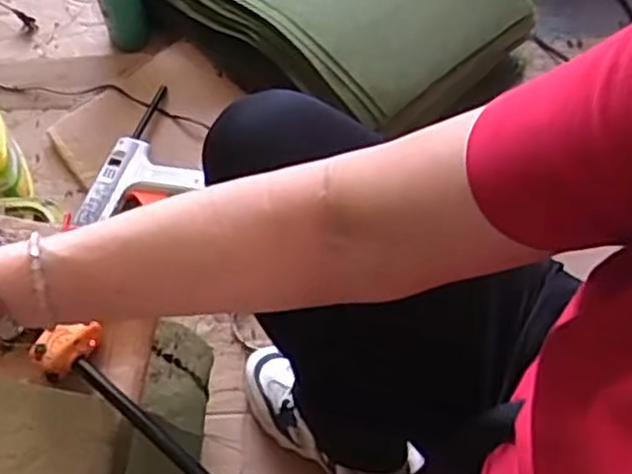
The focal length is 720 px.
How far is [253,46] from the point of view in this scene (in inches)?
38.47

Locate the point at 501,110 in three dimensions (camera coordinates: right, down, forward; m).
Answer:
(0.083, -0.058, 0.326)

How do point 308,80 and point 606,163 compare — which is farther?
point 308,80

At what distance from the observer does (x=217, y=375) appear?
2.895 ft

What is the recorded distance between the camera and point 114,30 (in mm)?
1082

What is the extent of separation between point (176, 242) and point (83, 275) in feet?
0.176

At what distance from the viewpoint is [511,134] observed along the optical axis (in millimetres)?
313

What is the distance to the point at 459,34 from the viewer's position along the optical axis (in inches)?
38.42

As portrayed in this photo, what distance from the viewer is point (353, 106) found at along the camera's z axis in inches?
36.20

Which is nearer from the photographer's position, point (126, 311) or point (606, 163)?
point (606, 163)

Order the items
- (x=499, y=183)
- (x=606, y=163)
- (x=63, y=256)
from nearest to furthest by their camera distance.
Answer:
(x=606, y=163), (x=499, y=183), (x=63, y=256)

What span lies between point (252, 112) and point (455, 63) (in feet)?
1.543

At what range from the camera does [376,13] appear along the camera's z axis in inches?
38.42

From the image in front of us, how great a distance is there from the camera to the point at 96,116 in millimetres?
1023

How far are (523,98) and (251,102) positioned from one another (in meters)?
0.297

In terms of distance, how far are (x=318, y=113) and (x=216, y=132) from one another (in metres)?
0.090

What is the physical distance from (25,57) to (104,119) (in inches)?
7.86

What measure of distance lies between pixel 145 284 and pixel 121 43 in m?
0.803

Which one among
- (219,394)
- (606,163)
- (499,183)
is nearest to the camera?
(606,163)

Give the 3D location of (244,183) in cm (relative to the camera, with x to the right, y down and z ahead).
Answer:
(-4.1, -3.1, 40.9)

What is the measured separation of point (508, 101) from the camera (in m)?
0.328

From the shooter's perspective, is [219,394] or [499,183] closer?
[499,183]

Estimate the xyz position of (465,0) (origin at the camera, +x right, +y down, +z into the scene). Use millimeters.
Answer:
(208, -331, 993)
